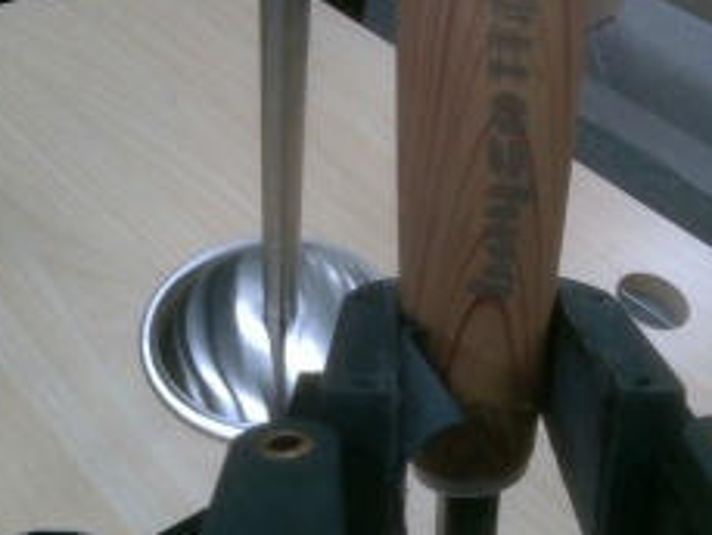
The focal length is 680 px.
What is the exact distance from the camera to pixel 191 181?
1.535 feet

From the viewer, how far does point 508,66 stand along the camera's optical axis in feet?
0.267

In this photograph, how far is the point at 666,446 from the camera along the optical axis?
72mm

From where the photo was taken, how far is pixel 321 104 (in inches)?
21.32

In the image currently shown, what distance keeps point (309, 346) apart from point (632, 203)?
284 millimetres

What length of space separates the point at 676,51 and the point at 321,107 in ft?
6.423

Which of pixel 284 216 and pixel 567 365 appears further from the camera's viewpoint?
pixel 284 216

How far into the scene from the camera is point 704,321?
16.53 inches

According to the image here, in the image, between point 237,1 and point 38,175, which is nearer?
point 38,175

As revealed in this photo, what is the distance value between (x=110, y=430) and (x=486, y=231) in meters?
0.298

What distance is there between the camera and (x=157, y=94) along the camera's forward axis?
53.2 centimetres

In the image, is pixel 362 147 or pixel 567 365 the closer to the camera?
pixel 567 365

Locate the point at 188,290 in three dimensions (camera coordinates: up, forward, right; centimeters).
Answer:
(-1.4, 39.4, -9.4)

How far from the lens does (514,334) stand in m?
0.091

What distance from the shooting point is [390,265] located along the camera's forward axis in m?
0.430

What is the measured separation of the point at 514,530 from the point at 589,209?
0.260m

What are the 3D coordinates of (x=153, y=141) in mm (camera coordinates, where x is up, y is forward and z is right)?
(89, 493, -141)

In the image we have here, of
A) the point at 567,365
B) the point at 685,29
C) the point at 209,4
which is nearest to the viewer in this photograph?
the point at 567,365

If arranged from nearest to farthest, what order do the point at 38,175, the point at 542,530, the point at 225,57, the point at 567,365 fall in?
the point at 567,365
the point at 542,530
the point at 38,175
the point at 225,57

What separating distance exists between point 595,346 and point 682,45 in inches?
94.86

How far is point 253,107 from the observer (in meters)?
0.532

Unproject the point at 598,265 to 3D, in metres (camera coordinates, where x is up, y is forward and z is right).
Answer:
(0.001, 0.447, 0.165)
